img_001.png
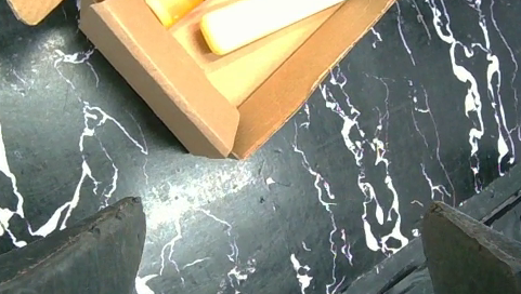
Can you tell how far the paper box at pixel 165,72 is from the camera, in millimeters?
214
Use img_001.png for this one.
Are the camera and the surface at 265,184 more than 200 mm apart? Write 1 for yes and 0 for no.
1
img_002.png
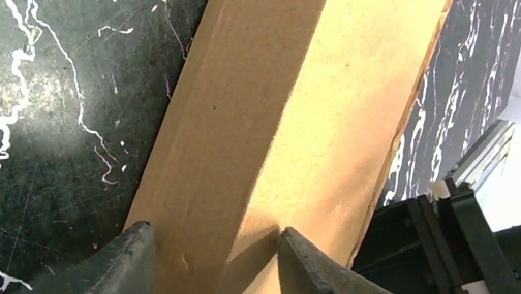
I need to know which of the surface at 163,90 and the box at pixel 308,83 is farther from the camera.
surface at 163,90
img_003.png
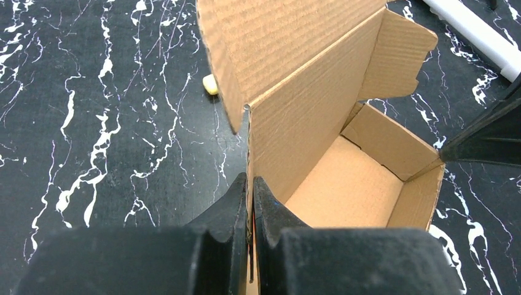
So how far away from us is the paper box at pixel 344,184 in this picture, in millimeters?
277
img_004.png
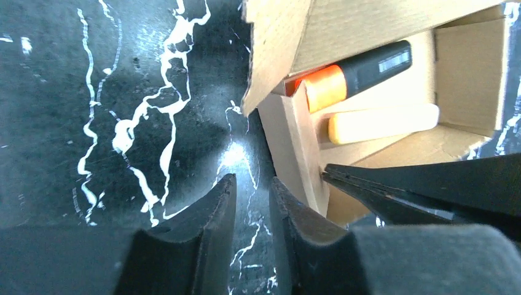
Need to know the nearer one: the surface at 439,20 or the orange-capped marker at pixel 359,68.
surface at 439,20
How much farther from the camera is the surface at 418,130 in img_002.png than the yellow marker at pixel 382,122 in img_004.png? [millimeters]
181
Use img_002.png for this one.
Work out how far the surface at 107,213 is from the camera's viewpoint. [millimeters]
153
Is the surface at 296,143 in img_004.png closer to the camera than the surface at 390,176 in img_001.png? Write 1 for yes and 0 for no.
1
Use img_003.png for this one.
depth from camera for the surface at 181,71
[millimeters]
325
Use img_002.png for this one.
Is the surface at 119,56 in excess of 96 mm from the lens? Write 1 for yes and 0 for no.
1
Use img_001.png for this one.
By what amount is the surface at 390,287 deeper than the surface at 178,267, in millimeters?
86
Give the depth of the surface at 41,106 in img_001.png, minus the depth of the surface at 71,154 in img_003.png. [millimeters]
-39
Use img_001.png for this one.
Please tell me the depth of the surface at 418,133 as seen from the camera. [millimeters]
368
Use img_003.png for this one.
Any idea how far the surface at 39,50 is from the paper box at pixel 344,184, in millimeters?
394
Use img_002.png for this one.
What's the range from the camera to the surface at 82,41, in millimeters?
131
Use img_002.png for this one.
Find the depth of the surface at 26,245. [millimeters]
131
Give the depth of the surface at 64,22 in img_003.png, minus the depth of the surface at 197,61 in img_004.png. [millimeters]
177
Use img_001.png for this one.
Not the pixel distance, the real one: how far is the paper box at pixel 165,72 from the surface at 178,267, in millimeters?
118
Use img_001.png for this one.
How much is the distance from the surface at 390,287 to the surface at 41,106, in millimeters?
275
